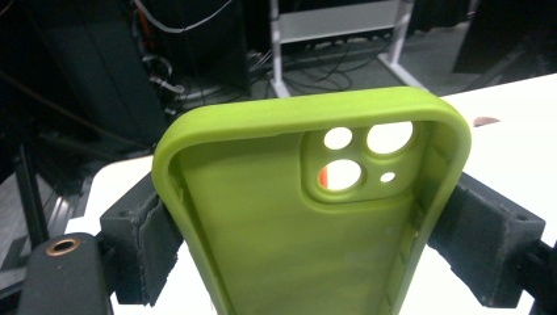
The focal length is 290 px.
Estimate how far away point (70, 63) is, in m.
0.986
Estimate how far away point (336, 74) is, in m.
1.787
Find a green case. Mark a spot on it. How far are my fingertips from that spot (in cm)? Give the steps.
Where the fingertips would meet: pixel (302, 176), depth ≈ 11.4 cm
Green case: pixel (304, 248), depth ≈ 8.9 cm
Forward = object depth - fingertip depth = 8.9 - 11.4 = -2.5 cm
Right of the fingertips ≈ -0.2 cm
Down from the fingertips ≈ 2.1 cm
Total distance = sqrt(forward^2 + right^2 + down^2) = sqrt((-2.5)^2 + (-0.2)^2 + 2.1^2) = 3.3 cm
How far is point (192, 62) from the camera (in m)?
1.415
